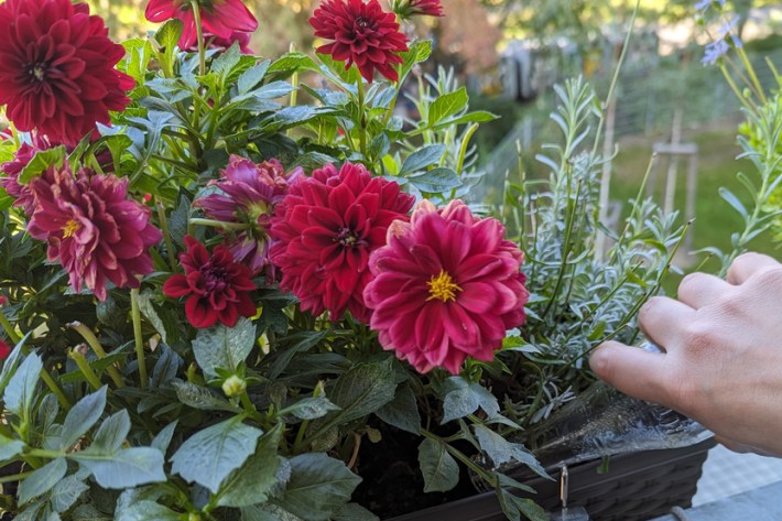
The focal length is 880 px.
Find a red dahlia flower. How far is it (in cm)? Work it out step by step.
Pixel: (447, 286)
Opposite edges: (413, 364), (474, 217)
Size in the image = √((474 − 413)² + (364 − 217)²) = 159 px
Real size ≈ 7.9 cm
Distance = focal length × real size / size in the image = 880 × 7.9 / 159 = 43.7 cm
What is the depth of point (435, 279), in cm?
43.6
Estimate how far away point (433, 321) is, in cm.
43.6
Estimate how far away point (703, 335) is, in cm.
59.7
